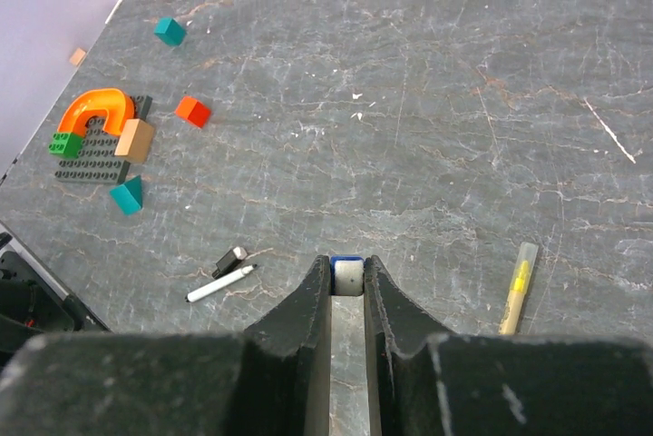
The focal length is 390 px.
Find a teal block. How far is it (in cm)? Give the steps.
Location: (127, 193)
Opposite edges: (124, 183), (138, 211)
Size in pixels = √((138 − 124)² + (211 − 183)²) = 31 px
True size ≈ 3.7 cm
Depth = focal length × true size / size in pixels = 390 × 3.7 / 31 = 46.5 cm
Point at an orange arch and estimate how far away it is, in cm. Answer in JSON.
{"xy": [108, 104], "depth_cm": 51.6}
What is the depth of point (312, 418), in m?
0.067
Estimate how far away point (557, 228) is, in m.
0.303
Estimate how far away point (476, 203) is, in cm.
33.1
